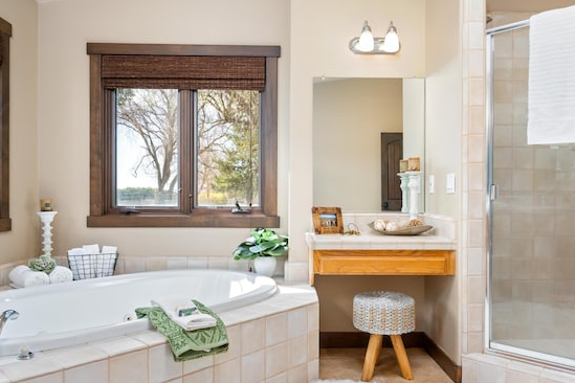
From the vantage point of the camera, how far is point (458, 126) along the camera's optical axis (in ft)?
8.52

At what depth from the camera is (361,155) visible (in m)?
3.21

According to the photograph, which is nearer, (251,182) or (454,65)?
(454,65)

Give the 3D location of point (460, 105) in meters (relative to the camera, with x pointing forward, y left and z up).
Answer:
(2.59, -0.92, 0.46)

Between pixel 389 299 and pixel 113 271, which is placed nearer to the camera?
pixel 389 299

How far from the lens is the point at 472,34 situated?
2.57 m

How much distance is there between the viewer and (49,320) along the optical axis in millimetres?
2606

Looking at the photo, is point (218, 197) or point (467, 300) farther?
point (218, 197)

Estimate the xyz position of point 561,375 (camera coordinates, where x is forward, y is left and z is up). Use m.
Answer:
(2.24, -1.27, -0.85)

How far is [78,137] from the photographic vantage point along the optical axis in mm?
3430

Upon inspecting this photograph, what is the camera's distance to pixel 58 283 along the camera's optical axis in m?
2.81

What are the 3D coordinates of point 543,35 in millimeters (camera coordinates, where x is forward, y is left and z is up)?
(2369, -1238, 758)

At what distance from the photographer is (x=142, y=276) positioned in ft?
10.0

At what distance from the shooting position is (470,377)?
8.29ft

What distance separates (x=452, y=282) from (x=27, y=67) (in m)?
3.01

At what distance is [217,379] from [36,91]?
8.09 ft

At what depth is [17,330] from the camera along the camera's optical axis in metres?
2.43

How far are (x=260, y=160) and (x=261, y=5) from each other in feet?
3.56

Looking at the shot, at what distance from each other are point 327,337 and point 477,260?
118 centimetres

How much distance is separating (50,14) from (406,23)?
2.42m

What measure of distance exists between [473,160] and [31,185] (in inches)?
111
